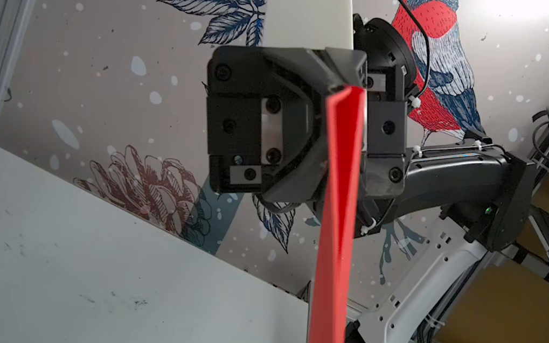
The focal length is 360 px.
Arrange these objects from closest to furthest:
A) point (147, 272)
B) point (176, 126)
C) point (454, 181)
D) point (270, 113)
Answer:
point (270, 113) → point (454, 181) → point (147, 272) → point (176, 126)

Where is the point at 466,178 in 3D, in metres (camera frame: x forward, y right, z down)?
(0.368, 0.211, 0.007)

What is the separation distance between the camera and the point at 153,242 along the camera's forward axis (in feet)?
2.38

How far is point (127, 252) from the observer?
2.208 ft

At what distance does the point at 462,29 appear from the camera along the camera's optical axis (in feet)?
2.15

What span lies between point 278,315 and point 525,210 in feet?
1.55

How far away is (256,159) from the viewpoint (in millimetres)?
169

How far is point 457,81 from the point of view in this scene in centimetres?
68.1

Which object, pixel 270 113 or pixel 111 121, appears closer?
pixel 270 113

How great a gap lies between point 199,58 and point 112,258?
1.215 feet

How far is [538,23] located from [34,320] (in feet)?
3.02

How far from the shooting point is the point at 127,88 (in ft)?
2.57

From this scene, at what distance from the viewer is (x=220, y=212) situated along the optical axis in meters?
0.83

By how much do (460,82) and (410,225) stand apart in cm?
31.1

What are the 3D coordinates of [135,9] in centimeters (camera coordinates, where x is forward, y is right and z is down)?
(74.0, -25.0, -28.3)

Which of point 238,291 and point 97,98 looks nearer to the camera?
point 238,291

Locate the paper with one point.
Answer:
(336,222)

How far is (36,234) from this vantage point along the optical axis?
62.3 centimetres
